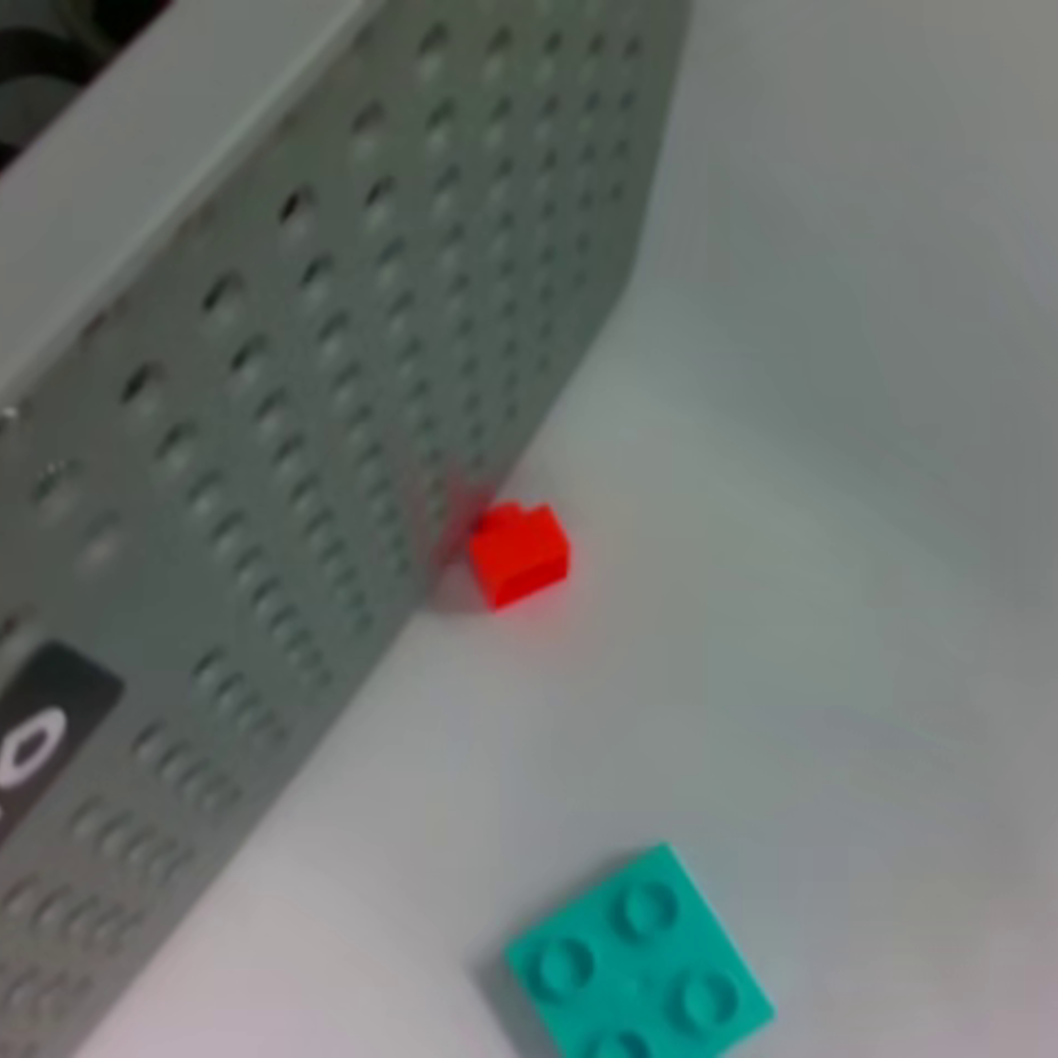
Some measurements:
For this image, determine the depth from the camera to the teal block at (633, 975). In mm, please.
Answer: About 204 mm.
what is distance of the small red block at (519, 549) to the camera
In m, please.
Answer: 0.222 m.
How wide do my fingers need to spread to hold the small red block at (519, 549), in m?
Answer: roughly 0.016 m
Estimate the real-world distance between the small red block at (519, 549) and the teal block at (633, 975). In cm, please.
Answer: Close to 6.9 cm.
